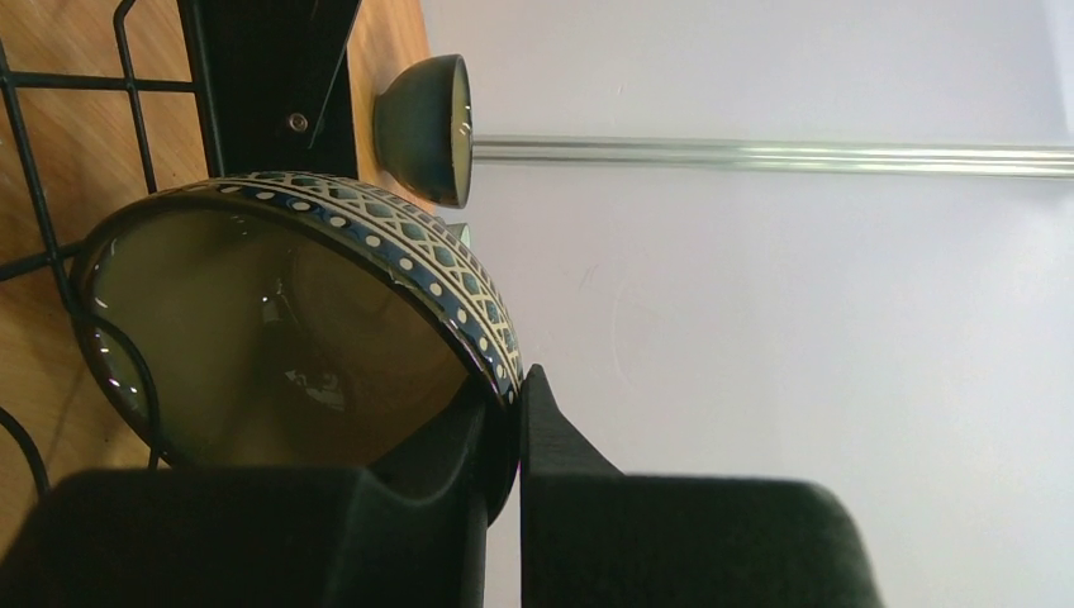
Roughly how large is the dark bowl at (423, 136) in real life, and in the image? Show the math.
Real size ≈ 10.3 cm
Edges: (423, 61), (423, 198)
Size in pixels = 198 − 61 = 137 px
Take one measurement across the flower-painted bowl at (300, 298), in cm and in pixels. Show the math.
Real size ≈ 10.4 cm
Edges: (77, 292), (520, 362)
Size in pixels = √((520 − 77)² + (362 − 292)²) = 448 px
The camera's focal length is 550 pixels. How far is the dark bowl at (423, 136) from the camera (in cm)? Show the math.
Distance from the camera = focal length × real size ÷ size in pixels = 550 × 10.3 ÷ 137 = 41.4 cm
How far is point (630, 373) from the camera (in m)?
0.66
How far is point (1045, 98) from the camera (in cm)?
74.0
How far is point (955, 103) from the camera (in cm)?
74.4
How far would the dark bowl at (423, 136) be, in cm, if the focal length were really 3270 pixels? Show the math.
Distance from the camera = focal length × real size ÷ size in pixels = 3270 × 10.3 ÷ 137 = 245.8 cm
